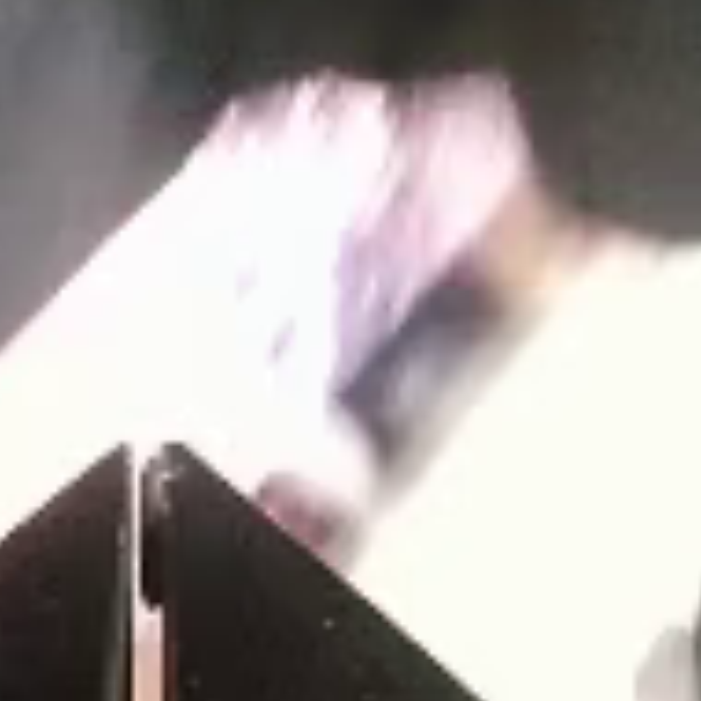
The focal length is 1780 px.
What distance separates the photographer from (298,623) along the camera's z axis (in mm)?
123

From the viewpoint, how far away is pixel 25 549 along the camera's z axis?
136 mm

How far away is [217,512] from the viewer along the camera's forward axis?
144 millimetres

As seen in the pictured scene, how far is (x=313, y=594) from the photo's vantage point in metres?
0.128

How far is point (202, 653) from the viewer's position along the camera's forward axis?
120mm

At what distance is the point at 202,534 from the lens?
0.139 m

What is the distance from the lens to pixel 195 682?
0.401ft

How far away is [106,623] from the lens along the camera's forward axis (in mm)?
128
